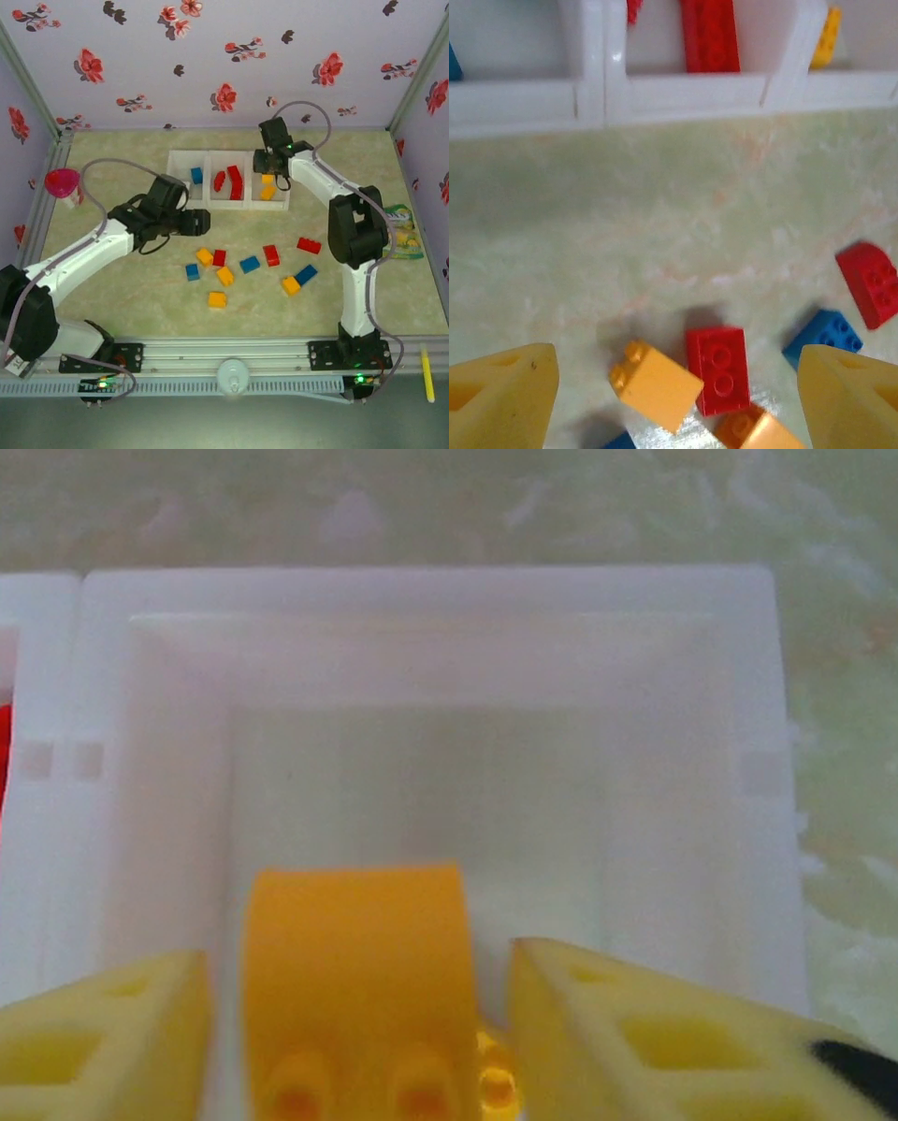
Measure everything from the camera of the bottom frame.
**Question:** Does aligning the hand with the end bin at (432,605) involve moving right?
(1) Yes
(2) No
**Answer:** 1

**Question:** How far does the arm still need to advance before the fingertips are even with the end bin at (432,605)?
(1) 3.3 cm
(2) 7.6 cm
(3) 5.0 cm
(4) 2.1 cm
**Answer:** 3

